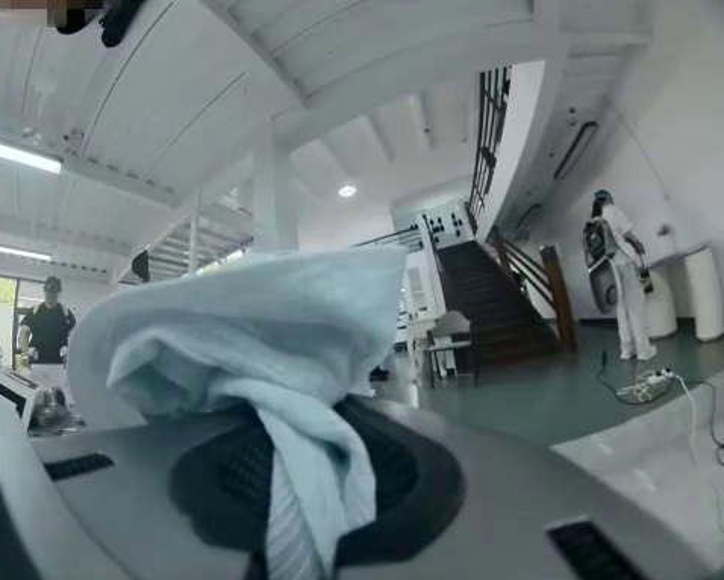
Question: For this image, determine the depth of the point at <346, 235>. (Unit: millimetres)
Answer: It's about 8188mm away.

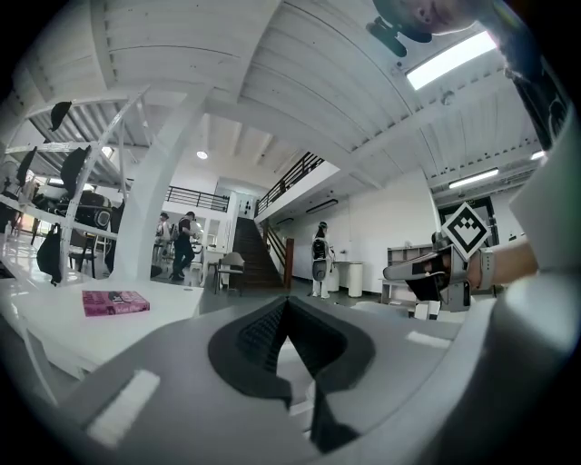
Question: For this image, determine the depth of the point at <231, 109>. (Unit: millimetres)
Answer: It's about 1260mm away.

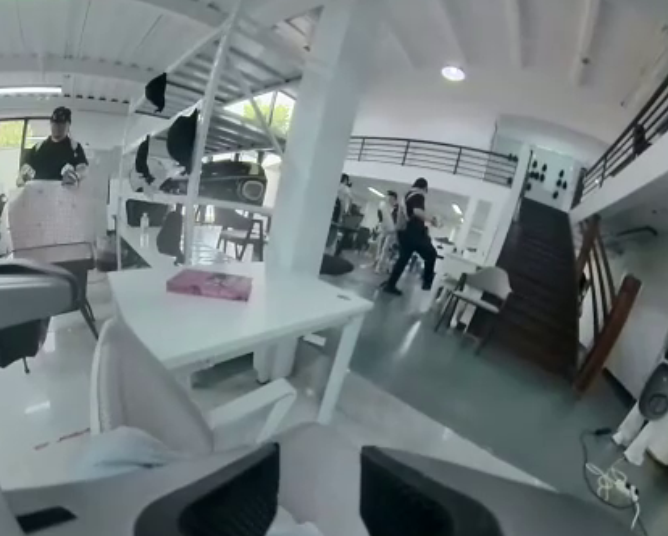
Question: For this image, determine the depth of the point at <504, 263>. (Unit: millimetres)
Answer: It's about 2453mm away.

